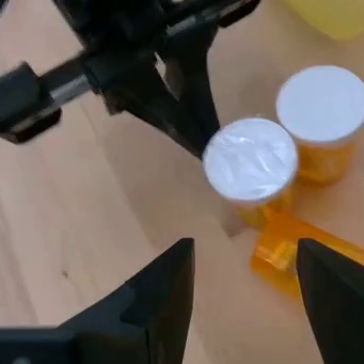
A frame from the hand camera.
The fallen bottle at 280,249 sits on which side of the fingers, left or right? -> right
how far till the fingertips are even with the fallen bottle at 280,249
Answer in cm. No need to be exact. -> 7
